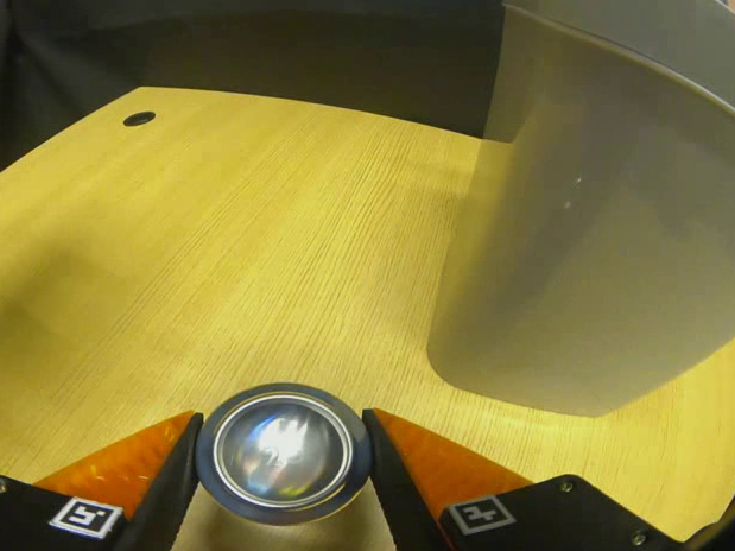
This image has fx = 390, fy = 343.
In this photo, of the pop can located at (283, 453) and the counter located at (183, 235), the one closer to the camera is the pop can.
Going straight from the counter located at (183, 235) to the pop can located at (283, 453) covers 283 mm.
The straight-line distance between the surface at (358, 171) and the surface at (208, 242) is 196 mm.
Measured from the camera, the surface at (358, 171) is 422 mm away.
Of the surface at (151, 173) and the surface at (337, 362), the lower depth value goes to the surface at (337, 362).
